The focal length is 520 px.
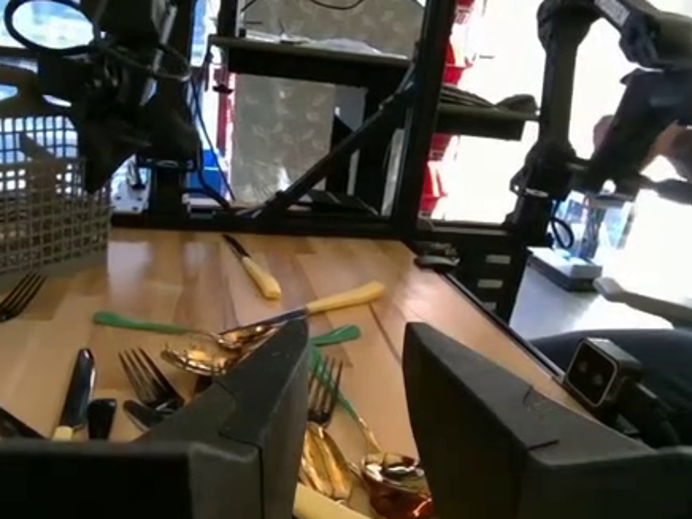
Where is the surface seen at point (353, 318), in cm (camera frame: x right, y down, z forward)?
(0.6, 6.2, 54.9)

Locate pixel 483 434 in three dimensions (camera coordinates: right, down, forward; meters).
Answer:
(0.018, 0.023, 0.069)

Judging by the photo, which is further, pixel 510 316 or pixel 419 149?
pixel 510 316

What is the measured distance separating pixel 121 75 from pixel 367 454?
403mm

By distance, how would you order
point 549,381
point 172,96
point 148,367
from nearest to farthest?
point 148,367, point 549,381, point 172,96

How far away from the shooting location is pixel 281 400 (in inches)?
2.70

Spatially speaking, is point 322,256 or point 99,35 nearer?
point 99,35

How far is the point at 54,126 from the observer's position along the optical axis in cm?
50.6

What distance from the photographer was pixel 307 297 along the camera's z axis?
578 mm

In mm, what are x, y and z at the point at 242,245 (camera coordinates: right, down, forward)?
(-145, -20, 706)

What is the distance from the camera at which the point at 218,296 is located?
54.9cm

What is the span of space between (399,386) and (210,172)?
50.6 centimetres

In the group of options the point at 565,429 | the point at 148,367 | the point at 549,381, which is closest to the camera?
the point at 565,429

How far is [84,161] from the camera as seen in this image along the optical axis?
504 millimetres

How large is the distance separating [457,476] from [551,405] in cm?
1.8

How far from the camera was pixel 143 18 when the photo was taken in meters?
0.432

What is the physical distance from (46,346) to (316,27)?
892 millimetres

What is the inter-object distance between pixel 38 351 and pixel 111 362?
0.206ft

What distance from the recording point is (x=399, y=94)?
0.762 metres

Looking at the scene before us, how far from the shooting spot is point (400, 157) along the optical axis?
0.792 meters

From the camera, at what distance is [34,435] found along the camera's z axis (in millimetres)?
320

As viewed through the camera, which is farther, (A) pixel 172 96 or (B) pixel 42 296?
(A) pixel 172 96

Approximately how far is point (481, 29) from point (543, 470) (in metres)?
2.936
